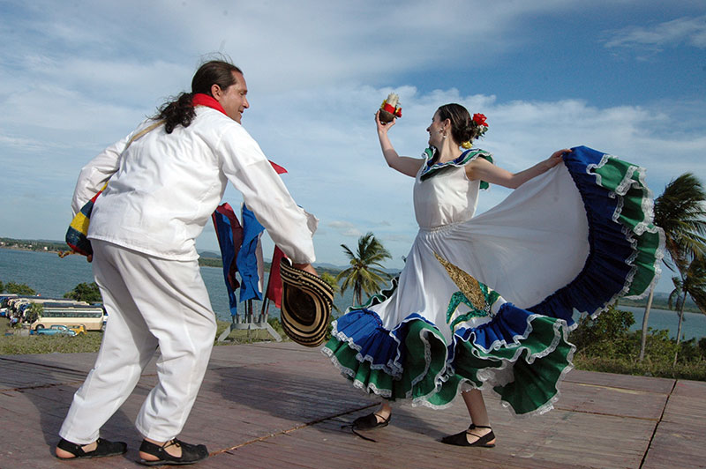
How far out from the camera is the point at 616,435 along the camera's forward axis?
12.0 feet

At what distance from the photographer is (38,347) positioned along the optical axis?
696 centimetres

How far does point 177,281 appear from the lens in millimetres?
2502

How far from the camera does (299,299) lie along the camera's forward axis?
9.70 feet

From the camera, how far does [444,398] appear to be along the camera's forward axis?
9.85 ft

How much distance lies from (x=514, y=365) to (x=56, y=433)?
8.07 ft

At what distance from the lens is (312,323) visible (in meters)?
2.88

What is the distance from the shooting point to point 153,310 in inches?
99.7

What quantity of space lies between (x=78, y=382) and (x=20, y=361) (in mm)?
1207

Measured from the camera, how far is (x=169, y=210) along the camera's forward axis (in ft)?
8.09

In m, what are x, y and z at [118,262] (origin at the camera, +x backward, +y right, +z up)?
(-2.49, -1.02, -0.12)

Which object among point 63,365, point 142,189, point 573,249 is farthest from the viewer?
point 63,365

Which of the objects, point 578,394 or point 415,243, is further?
point 578,394

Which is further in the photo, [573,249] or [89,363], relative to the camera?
[89,363]

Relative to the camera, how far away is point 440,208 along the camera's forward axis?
3.63 meters

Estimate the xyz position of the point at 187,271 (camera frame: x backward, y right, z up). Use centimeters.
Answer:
(-255, -74, -16)

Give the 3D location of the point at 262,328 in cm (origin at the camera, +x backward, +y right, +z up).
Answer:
(-1105, -175, -182)

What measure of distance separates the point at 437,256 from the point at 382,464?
50.4 inches

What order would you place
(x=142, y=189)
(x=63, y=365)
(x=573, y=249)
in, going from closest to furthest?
(x=142, y=189) < (x=573, y=249) < (x=63, y=365)

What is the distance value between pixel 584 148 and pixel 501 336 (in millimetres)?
1211

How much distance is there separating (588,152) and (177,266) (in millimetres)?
2352

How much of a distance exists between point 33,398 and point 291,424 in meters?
1.69

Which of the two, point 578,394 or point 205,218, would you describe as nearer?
point 205,218
